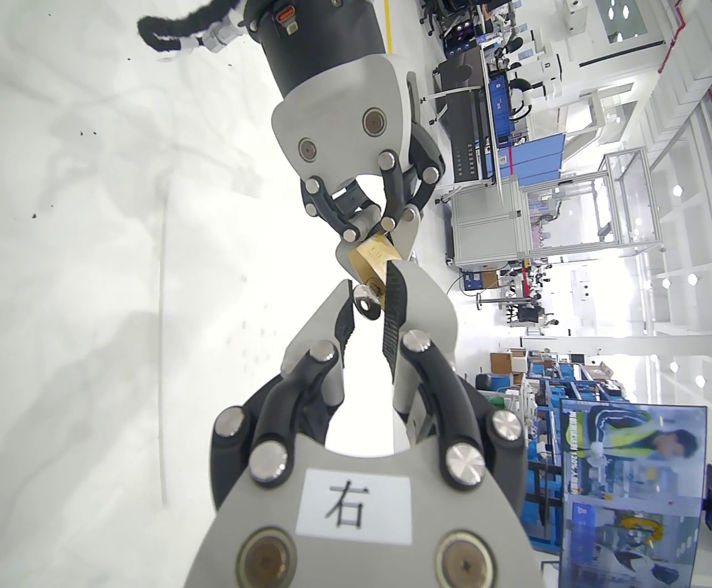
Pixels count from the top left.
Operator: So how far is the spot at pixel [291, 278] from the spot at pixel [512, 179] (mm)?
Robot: Around 3102mm.
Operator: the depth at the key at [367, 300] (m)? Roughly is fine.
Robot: Looks like 0.14m.
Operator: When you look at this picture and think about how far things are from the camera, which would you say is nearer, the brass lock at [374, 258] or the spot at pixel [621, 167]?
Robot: I'd say the brass lock at [374, 258].
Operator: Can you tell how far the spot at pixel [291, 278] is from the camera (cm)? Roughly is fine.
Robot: That's 34cm.
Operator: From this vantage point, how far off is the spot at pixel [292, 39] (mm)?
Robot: Looks like 108mm.
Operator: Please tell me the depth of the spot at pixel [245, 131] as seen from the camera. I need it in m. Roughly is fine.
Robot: Somewhere near 0.31m.
